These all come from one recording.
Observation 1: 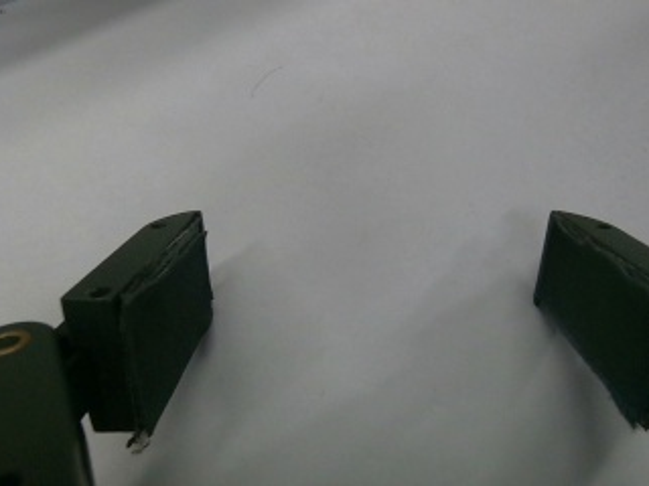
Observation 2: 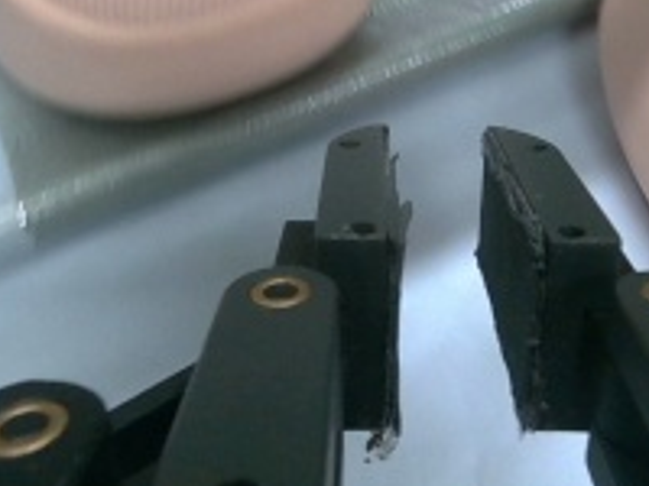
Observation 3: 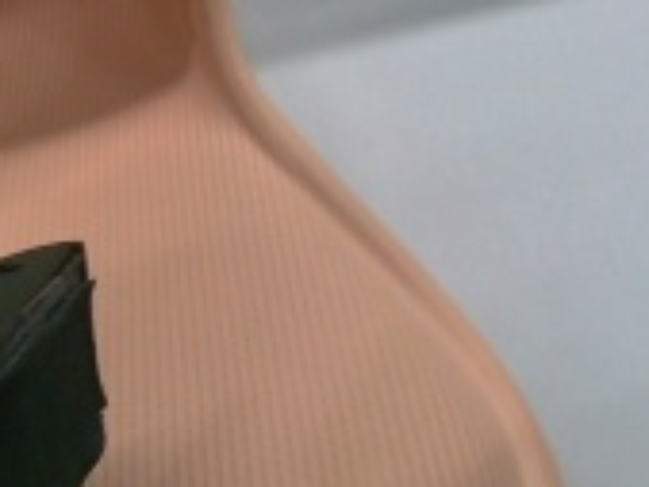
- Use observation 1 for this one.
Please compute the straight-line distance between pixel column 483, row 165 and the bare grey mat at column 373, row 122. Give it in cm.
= 3.3
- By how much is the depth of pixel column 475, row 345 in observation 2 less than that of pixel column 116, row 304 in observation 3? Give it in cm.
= 3.1
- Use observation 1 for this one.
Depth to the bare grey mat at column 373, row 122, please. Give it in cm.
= 12.7
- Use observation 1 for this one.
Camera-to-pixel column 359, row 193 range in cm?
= 11.7
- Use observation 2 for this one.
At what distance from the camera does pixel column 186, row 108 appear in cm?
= 14.7
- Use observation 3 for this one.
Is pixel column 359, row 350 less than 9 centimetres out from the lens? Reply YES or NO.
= NO
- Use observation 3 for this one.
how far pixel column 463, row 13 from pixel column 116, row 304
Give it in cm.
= 12.7
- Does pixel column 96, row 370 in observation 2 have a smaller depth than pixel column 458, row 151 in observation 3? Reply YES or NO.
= YES
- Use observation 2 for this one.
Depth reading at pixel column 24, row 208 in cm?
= 14.3
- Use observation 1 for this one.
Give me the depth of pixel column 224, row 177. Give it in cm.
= 12.1
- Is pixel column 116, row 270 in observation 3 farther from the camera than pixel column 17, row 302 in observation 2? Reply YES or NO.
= YES
